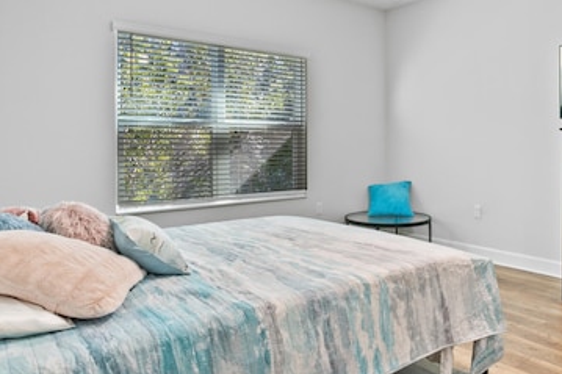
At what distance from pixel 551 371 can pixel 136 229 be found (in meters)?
2.11

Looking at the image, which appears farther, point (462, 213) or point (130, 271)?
point (462, 213)

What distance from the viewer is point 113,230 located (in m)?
2.01

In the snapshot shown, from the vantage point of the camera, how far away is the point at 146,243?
1934 millimetres

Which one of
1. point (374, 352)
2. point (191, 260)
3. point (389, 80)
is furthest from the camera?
point (389, 80)

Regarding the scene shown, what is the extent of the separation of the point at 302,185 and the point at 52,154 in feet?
7.07

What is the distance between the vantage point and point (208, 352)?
1461 millimetres

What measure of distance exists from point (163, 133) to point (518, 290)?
10.1ft

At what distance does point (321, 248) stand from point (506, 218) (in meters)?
2.60

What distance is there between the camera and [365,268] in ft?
6.38

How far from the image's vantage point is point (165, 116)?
12.6 ft

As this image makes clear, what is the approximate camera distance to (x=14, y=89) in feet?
10.9

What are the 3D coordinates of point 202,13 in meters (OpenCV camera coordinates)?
(-0.65, -1.49, 3.93)

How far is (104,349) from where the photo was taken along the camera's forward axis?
4.45 ft

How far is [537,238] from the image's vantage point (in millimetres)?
3843

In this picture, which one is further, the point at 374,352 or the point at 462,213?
the point at 462,213

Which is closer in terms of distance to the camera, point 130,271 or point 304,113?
point 130,271

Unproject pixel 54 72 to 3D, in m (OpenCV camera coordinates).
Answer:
(-1.55, -0.81, 3.42)

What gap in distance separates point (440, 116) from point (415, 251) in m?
2.84

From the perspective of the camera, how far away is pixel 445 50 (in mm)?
4477

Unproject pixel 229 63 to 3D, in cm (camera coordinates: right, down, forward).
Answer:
(-44, -111, 412)

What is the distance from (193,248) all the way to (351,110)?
3.03 m

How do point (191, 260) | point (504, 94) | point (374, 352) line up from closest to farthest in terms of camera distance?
point (374, 352), point (191, 260), point (504, 94)
